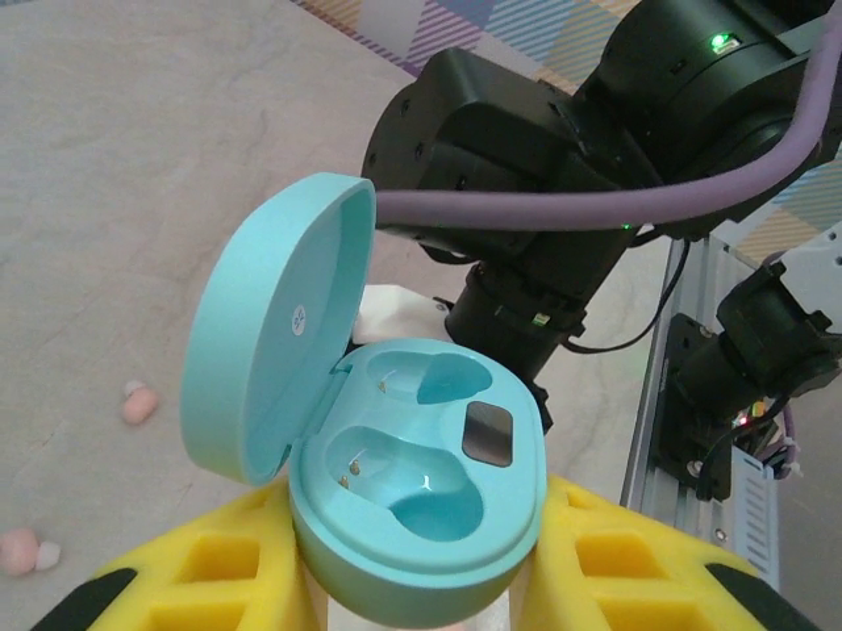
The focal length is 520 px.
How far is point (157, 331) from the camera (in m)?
0.343
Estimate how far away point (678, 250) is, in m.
0.645
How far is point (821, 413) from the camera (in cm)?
53.7
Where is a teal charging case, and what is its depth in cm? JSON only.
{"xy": [420, 480], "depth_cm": 8.2}
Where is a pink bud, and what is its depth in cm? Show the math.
Pixel: (137, 404)
Endpoints: (137, 423), (143, 383)
Span in pixels = sqrt((143 - 137)**2 + (423 - 383)**2) = 40 px
Real span ~ 2.4 cm
Depth = focal length * real span / span in pixels = 520 * 2.4 / 40 = 31.2 cm
